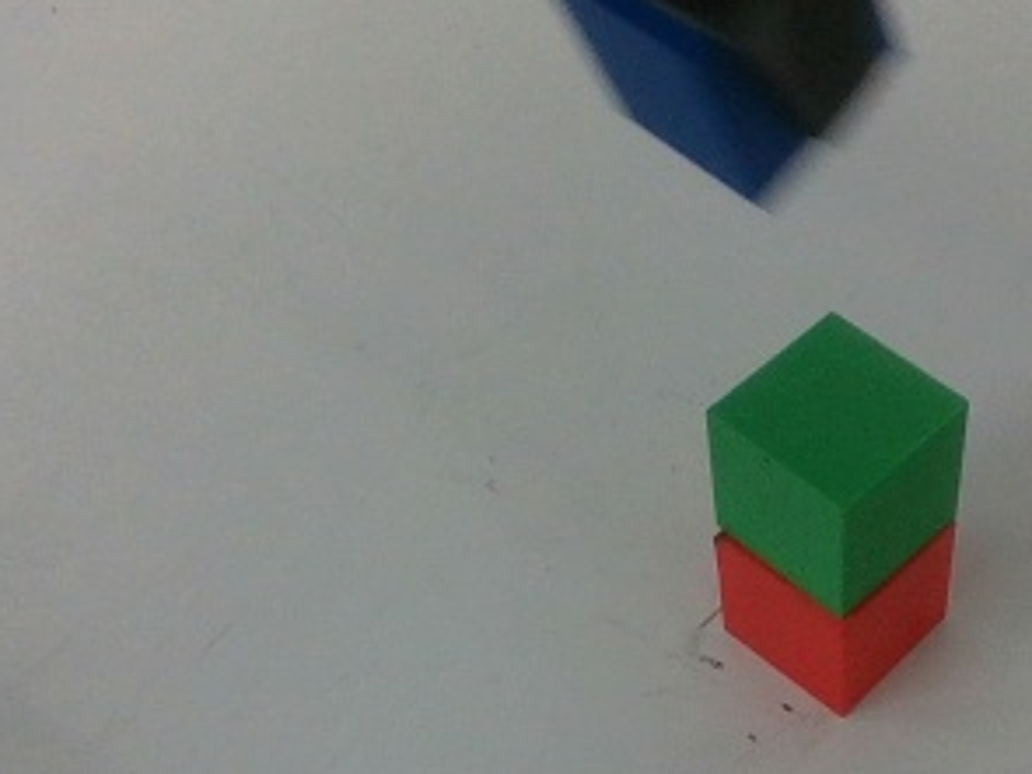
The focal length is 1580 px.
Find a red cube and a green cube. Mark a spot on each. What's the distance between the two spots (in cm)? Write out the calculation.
Red cube: pixel (830, 653), depth ≈ 46.1 cm
Green cube: pixel (841, 429), depth ≈ 41.5 cm
Offset across the image ≈ 6.0 cm
Depth offset = 46.1 - 41.5 = 4.6 cm
Distance = √(offset across the image² + depth offset²) = √(6.0² + 4.6²) = 7.6 cm
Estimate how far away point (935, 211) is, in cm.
61.7
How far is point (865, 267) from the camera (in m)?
0.599
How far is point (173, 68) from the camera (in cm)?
68.0
